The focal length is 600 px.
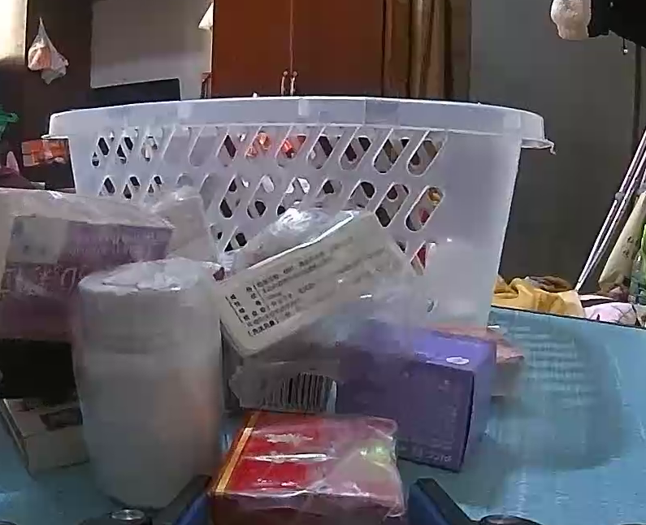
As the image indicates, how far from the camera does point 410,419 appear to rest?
0.667 feet

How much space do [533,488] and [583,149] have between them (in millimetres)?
2608

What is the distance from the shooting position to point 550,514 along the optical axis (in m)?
0.18

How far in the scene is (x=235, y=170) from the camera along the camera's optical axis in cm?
30.5

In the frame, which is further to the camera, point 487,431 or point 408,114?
point 408,114

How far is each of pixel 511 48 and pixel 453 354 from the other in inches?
103.40

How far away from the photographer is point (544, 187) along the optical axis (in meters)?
2.56

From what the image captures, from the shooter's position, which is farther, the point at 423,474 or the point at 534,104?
the point at 534,104

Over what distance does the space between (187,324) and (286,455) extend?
4.4 cm

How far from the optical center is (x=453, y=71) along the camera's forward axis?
268.7 cm

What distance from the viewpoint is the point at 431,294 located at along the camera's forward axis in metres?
0.30

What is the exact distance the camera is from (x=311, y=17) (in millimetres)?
2437

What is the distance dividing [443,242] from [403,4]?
252.6cm

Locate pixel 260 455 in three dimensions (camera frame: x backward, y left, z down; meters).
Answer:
(-0.136, 0.015, 0.045)

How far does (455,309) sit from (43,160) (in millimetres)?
3111

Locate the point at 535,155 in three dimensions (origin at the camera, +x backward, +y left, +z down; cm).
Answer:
(-255.7, -93.2, -49.2)

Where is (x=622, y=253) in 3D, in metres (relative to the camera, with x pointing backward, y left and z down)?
(-1.671, -0.897, -0.051)

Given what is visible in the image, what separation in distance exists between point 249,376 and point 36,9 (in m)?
3.46

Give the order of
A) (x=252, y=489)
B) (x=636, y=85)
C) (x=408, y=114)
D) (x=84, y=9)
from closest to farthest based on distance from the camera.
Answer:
1. (x=252, y=489)
2. (x=408, y=114)
3. (x=636, y=85)
4. (x=84, y=9)

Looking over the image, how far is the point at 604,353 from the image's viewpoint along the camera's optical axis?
0.33 metres

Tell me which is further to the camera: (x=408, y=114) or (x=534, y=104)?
(x=534, y=104)

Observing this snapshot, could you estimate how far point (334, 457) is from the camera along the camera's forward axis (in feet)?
0.44

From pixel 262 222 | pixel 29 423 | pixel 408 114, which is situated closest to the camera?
pixel 29 423
